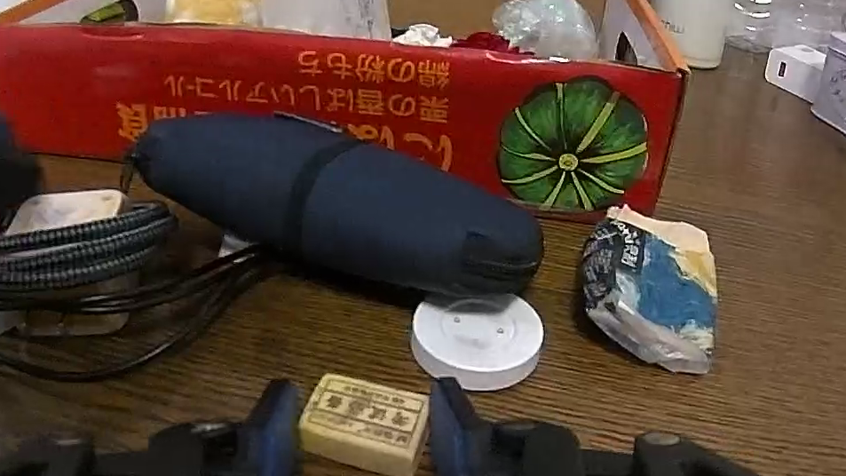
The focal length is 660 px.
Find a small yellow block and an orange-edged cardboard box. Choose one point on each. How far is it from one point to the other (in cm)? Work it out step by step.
Small yellow block: at (368, 426), depth ≈ 16.4 cm
Orange-edged cardboard box: at (546, 133), depth ≈ 24.3 cm
Gap in the image plane ≈ 11.1 cm
Depth gap = 24.3 - 16.4 = 7.9 cm
Straight-line distance = √(gap in the image plane² + depth gap²) = √(11.1² + 7.9²) = 13.6 cm
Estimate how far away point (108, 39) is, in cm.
26.5
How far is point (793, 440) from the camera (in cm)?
16.7
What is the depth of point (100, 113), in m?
0.291
